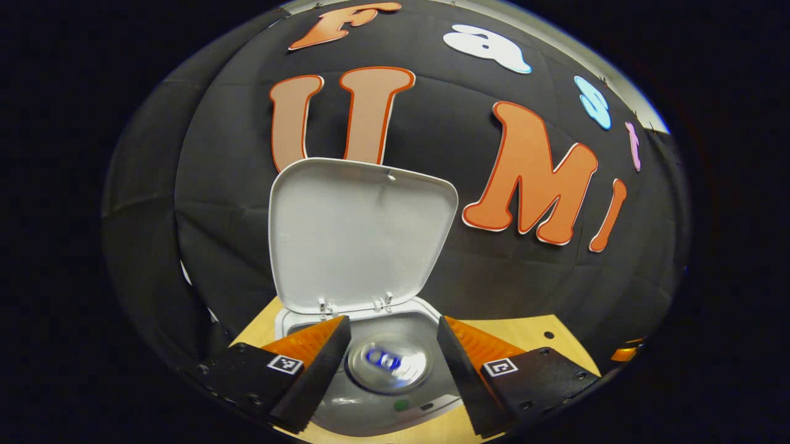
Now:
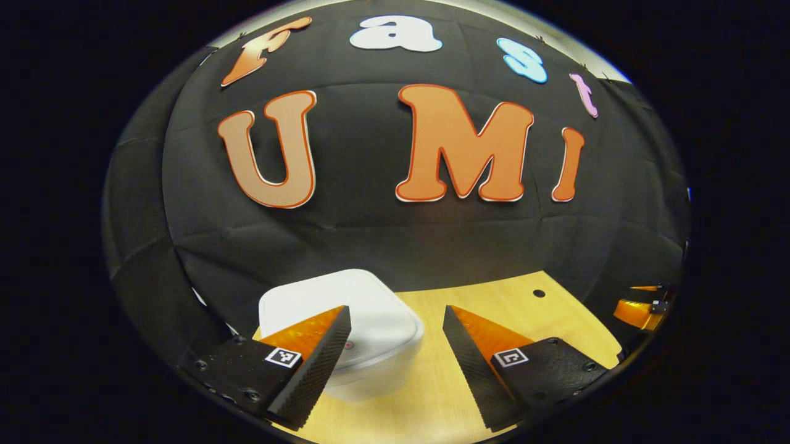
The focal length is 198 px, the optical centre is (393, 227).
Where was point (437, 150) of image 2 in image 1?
[516, 178]
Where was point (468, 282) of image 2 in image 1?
[488, 318]
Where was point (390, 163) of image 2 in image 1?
[464, 180]
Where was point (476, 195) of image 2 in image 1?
[533, 233]
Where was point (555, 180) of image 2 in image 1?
[596, 230]
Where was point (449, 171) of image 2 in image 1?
[519, 203]
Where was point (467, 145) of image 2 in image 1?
[542, 179]
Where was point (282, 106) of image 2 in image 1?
[366, 79]
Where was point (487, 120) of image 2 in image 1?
[563, 158]
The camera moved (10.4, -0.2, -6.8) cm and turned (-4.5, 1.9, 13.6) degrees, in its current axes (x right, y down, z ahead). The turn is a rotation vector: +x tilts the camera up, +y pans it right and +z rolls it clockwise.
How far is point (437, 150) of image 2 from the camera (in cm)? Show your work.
Match in image 1: (516, 178)
Lens distortion: too large to triangulate
Estimated depth ≈ 40.1 cm
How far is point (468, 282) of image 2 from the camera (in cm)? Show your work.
Match in image 1: (488, 318)
Lens distortion: too large to triangulate
Estimated depth ≈ 66.2 cm
